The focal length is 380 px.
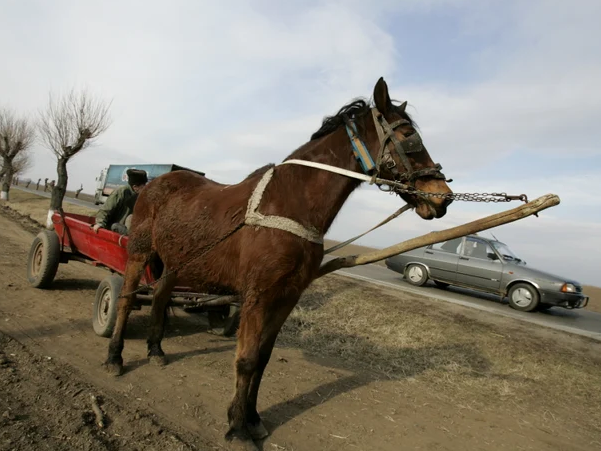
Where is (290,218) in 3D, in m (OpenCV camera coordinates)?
(-0.07, -0.05, 2.76)

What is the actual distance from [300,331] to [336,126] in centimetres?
425

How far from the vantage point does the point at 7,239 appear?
11266 mm

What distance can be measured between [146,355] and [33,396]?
53.7 inches

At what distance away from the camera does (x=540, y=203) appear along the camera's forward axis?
7.29 feet

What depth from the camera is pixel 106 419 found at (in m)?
2.95

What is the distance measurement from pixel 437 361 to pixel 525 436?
195 cm

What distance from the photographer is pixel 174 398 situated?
3.46 meters

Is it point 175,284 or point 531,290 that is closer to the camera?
point 175,284

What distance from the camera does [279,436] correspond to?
3108mm

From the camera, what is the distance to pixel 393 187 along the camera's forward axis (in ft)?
8.83

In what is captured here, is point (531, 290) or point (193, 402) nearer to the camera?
point (193, 402)

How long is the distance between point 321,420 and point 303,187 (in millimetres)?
2131

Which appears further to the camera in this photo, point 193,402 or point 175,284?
point 175,284

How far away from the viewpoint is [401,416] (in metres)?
3.65

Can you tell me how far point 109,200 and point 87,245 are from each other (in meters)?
0.78

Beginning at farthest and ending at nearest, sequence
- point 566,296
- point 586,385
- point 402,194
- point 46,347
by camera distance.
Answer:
1. point 566,296
2. point 586,385
3. point 46,347
4. point 402,194

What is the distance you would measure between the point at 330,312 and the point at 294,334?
1.56m

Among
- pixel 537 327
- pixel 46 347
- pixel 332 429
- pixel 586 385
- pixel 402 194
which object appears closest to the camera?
pixel 402 194

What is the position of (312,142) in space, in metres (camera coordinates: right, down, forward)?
(0.10, -0.69, 3.10)

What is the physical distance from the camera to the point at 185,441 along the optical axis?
2.81 m

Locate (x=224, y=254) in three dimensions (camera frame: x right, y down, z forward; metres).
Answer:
(-0.61, 0.23, 3.05)

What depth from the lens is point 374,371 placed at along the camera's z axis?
193 inches
